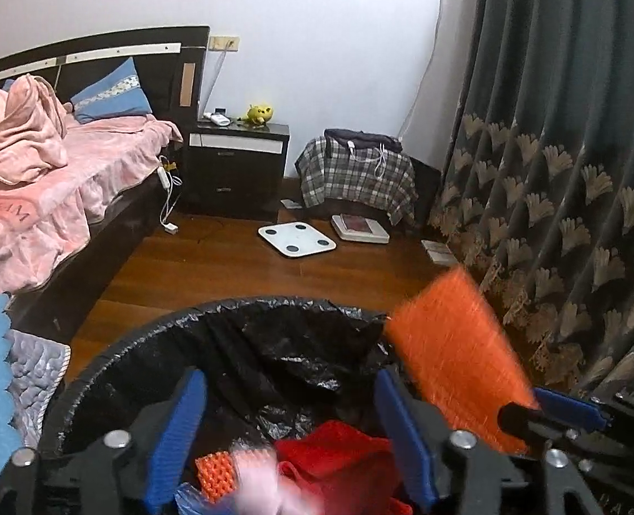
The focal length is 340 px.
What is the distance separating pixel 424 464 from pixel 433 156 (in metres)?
2.17

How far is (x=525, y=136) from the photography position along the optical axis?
117.4 centimetres

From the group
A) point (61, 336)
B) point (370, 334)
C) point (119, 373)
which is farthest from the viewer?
point (61, 336)

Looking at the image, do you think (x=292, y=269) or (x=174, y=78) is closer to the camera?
(x=292, y=269)

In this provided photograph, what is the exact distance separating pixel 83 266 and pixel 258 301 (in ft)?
2.69

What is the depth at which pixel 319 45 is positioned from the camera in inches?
65.75

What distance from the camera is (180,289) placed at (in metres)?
1.15

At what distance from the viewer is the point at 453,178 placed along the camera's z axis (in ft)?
5.66

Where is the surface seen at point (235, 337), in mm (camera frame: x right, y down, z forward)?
(-76, 74, 307)

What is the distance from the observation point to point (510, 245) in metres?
1.23

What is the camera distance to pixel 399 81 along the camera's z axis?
5.865 ft

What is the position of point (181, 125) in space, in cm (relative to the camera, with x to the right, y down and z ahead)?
(-74.8, -76.7, 172.7)

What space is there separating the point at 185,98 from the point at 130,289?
3.877 feet

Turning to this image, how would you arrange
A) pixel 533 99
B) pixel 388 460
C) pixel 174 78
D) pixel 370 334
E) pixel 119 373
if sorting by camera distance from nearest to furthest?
pixel 119 373
pixel 388 460
pixel 370 334
pixel 533 99
pixel 174 78

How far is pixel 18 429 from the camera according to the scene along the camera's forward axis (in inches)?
6.46

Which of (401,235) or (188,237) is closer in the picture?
(188,237)

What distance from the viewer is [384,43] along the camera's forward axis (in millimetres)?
1678

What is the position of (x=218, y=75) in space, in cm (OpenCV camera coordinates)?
(-53.8, -105.5, 169.4)

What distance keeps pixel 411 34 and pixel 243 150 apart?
4.036 ft

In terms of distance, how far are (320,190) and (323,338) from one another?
147.5 centimetres

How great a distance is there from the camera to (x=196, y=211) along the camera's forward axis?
1677 millimetres

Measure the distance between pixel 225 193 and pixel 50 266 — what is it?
3.489 ft

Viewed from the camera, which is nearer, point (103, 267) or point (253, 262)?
point (103, 267)
